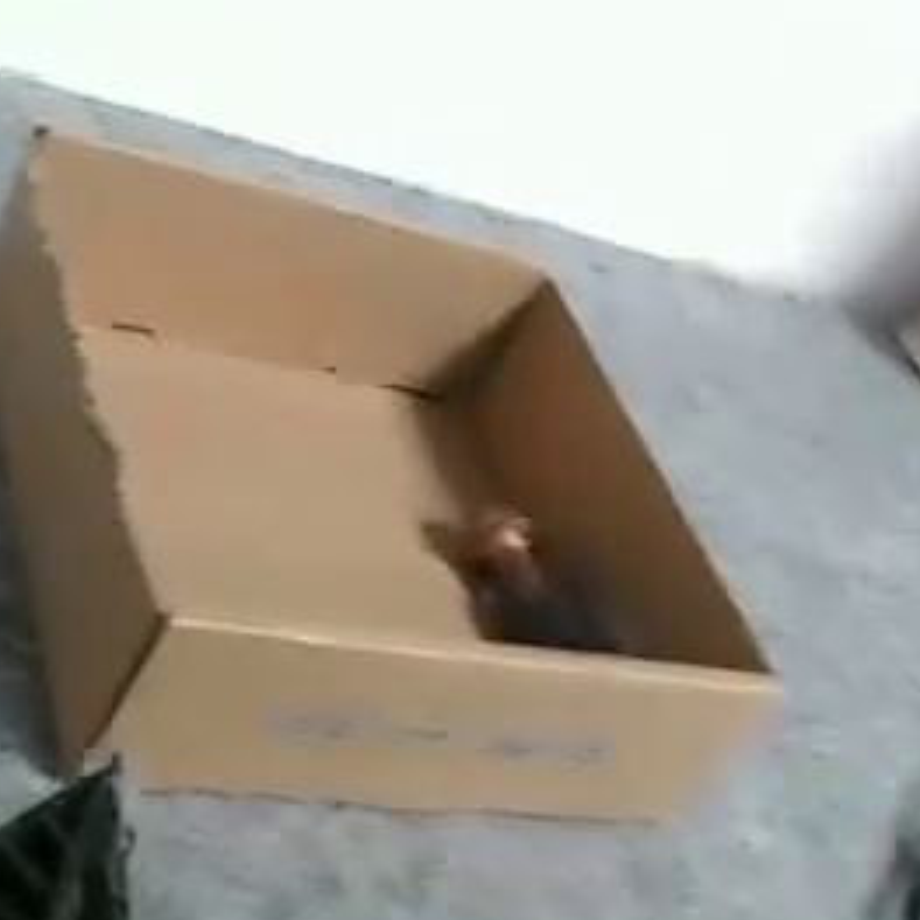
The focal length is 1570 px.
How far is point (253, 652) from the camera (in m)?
0.286
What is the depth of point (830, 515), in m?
0.529
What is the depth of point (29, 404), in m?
0.350
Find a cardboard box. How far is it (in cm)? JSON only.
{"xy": [400, 750], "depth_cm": 32.2}
